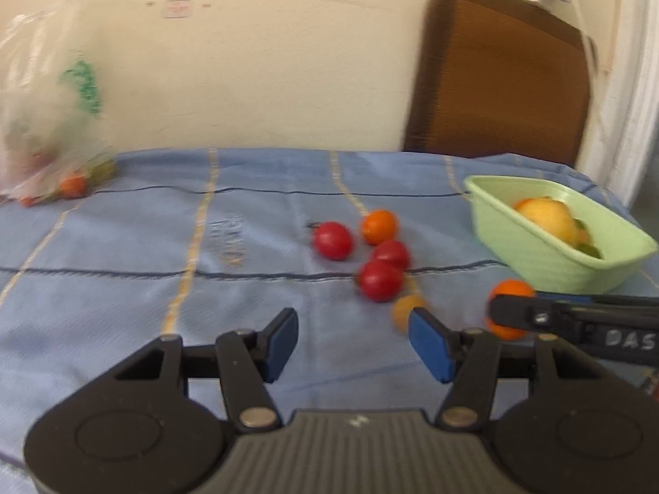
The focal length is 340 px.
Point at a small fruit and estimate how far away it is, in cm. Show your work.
Position in the image: (379, 225)
Edges: (361, 233), (397, 219)
Size in the image = √((397 - 361)² + (233 - 219)²) = 39 px
Actual size ≈ 3.2 cm
Distance from the camera = focal length × actual size / size in the image = 340 × 3.2 / 39 = 27.9 cm
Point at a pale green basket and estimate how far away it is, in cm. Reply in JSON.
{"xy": [542, 259], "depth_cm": 23.9}
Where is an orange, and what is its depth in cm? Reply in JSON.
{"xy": [511, 284], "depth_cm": 20.0}
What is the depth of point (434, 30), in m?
0.385
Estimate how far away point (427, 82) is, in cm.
43.0
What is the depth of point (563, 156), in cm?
56.0
